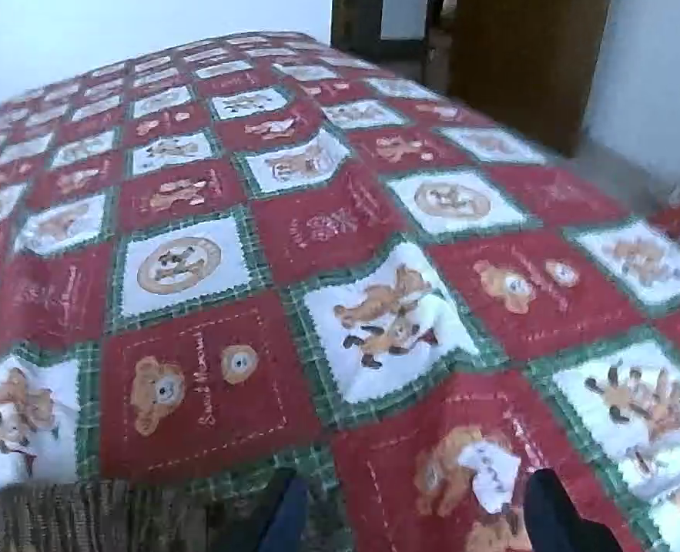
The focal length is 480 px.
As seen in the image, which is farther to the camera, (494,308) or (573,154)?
(573,154)

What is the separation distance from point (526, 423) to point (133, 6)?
1966 millimetres

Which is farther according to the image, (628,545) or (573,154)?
(573,154)

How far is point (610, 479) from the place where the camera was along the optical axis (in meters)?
0.150

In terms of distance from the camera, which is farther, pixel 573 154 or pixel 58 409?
pixel 573 154

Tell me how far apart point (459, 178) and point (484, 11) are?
91.01 inches

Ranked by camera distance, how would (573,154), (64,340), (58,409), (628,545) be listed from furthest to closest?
(573,154)
(64,340)
(58,409)
(628,545)

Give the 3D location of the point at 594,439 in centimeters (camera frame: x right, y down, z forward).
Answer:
(10.4, 6.5, 16.6)

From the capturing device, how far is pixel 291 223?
11.74 inches

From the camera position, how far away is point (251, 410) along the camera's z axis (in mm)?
190

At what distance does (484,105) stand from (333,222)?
7.861ft

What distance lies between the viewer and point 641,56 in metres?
1.427

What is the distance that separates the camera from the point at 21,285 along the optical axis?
264 mm

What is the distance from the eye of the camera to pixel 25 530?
0.450 ft

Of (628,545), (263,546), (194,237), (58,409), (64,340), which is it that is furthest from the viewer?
(194,237)

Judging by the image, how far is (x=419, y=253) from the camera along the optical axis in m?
0.247

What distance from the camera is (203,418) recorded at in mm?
188

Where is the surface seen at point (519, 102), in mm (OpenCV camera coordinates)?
(839, -884, 2113)

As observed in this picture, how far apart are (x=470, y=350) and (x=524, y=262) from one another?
90 mm

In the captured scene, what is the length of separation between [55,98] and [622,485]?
3.160ft

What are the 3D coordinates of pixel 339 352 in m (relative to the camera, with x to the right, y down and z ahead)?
(0.000, 0.034, 0.210)

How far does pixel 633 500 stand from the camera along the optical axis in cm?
14.0

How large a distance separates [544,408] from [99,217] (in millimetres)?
321
